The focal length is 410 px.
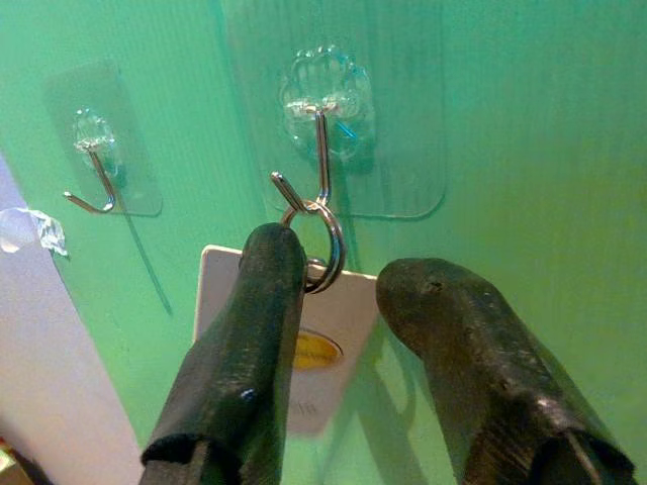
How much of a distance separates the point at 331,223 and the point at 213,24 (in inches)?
2.46

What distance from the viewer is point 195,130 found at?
5.18 inches

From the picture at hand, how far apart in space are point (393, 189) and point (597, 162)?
0.143 feet

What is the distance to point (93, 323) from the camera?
0.251m

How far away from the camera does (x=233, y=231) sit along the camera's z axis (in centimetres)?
14.1

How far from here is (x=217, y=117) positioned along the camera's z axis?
124 millimetres

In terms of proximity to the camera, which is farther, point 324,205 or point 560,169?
point 324,205

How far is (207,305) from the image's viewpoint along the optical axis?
16.3cm

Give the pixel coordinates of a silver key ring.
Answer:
[321, 235]

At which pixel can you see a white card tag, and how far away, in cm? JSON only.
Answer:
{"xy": [326, 349], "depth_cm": 13.3}

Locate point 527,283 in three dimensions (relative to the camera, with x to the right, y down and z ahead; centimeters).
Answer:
(4.9, 1.1, 9.8)

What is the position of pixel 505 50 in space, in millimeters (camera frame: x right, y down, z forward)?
(36, -36, 80)

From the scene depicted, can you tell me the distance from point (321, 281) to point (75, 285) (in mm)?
191

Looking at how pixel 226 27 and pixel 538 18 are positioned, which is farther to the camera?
pixel 226 27

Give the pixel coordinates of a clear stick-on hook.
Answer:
[321,125]

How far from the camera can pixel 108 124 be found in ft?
0.503

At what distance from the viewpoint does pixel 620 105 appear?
0.247ft

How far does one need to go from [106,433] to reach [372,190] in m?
0.363

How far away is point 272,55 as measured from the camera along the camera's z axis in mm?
106

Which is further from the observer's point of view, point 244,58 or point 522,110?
point 244,58
